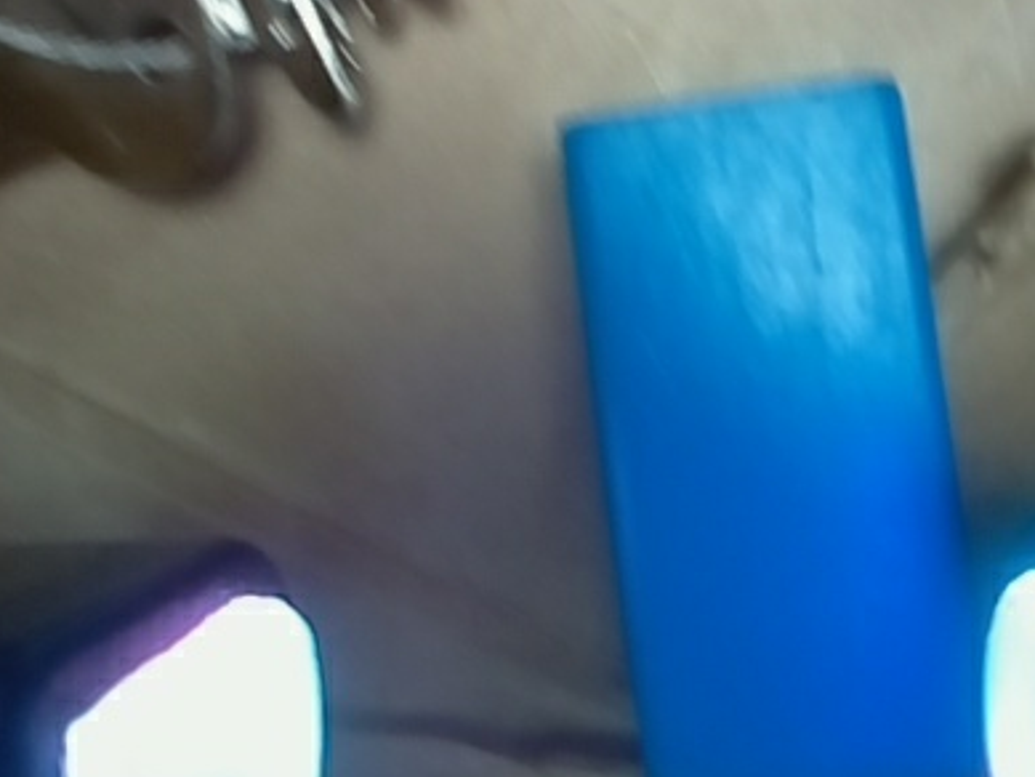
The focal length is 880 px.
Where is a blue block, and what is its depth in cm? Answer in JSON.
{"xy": [764, 437], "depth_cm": 7.3}
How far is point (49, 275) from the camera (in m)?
0.09
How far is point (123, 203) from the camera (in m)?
0.08
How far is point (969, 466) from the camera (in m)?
0.09
